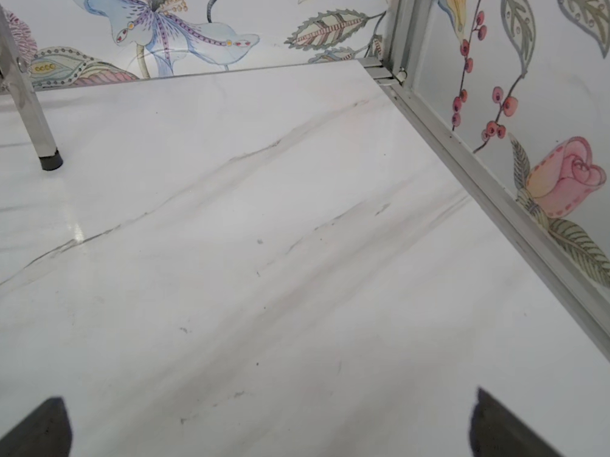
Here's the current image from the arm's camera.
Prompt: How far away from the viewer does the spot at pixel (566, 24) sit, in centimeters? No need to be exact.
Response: 31 cm.

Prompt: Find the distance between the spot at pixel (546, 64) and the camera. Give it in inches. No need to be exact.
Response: 13 in.

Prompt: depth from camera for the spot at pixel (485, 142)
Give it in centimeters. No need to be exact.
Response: 42 cm.

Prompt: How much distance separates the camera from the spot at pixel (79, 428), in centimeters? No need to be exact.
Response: 19 cm.

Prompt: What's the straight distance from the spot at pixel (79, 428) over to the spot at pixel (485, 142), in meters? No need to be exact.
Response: 0.40 m.

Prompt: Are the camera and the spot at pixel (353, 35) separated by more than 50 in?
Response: No.

